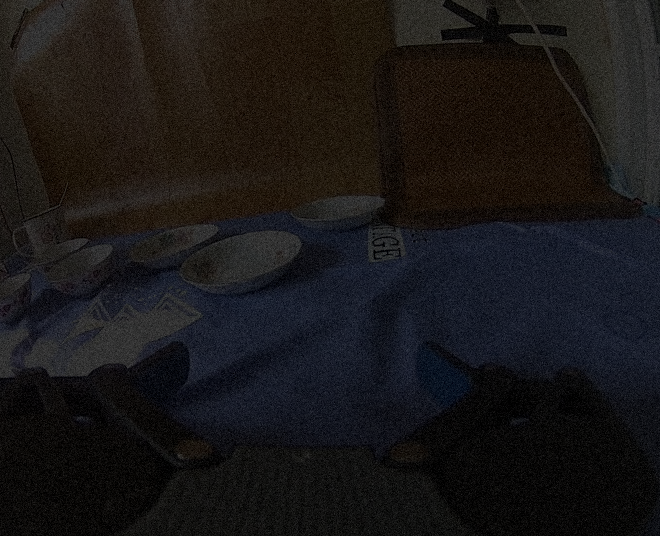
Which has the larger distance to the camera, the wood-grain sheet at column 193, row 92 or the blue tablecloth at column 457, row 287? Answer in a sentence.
The wood-grain sheet lies farther out.
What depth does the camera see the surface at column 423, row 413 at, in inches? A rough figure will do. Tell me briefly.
7 inches, roughly.
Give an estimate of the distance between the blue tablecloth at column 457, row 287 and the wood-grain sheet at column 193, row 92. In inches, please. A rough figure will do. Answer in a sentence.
It comes to 20 inches.
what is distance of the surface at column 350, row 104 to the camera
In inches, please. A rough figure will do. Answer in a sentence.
It's about 20 inches away.
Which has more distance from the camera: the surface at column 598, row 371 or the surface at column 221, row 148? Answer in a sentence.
The surface at column 221, row 148 is the farther one.
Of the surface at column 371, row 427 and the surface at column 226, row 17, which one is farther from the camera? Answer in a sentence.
The surface at column 226, row 17 lies farther out.
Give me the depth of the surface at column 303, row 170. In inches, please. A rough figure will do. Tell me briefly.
Looks like 22 inches.
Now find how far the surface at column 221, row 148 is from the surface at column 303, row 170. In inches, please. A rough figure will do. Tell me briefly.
~6 inches
